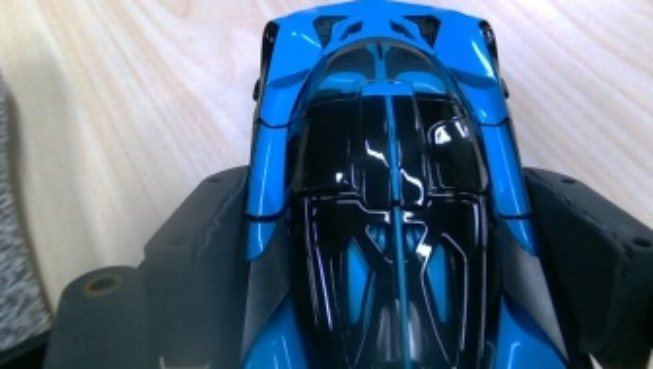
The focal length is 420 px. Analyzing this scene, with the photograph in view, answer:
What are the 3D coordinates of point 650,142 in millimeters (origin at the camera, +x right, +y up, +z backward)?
(110, 14, -137)

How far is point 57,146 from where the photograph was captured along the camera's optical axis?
0.476 feet

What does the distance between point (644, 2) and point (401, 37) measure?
5.74 inches

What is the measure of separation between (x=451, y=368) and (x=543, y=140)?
100 mm

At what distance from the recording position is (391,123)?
0.078 m

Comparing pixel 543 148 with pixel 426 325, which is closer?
pixel 426 325

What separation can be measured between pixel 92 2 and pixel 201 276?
16.2 cm

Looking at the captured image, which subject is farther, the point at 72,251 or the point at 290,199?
the point at 72,251

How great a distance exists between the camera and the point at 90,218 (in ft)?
0.435

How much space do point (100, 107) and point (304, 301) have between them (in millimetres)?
120

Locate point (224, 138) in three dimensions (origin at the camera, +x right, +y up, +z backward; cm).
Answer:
(-3.4, 1.5, -14.4)

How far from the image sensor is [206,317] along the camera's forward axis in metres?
0.070

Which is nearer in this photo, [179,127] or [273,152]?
[273,152]

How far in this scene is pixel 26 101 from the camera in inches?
6.08

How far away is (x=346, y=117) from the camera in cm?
8.0

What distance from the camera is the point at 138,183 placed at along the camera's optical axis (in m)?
0.137

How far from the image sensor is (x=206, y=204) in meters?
0.079

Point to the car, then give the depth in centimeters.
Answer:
(387, 218), 7.3 centimeters
